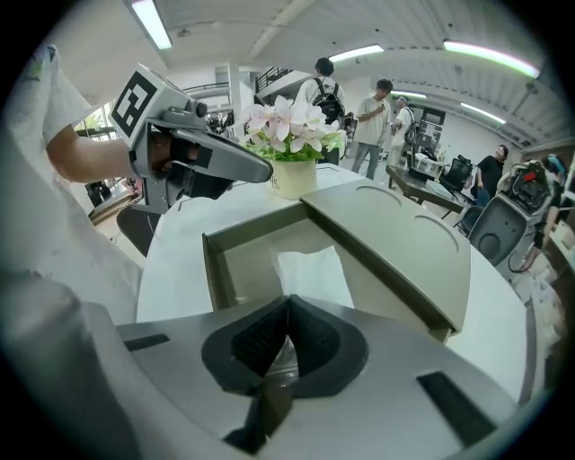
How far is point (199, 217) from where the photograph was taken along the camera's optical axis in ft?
0.80

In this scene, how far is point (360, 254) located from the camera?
0.14m

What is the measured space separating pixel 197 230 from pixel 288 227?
164mm

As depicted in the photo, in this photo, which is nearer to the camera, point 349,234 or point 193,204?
point 349,234

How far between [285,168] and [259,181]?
13.1 cm

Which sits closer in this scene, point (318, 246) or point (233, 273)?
point (233, 273)

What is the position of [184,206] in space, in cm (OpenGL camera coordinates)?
(-25.7, 5.8, -28.5)

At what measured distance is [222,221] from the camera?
9.22 inches

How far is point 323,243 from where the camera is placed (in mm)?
184

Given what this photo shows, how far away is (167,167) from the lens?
110mm

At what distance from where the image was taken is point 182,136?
0.287 feet

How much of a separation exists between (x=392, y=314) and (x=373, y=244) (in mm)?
78

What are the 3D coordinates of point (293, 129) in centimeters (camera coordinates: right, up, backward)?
(0.7, 15.4, -18.1)

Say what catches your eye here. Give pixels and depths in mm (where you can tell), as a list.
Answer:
- package (310,272)
- container floor (247,261): 165 mm

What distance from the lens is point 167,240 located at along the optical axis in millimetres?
197

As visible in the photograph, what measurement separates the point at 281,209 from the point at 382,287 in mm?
159

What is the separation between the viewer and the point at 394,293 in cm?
12.1

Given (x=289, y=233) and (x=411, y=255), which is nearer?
(x=411, y=255)
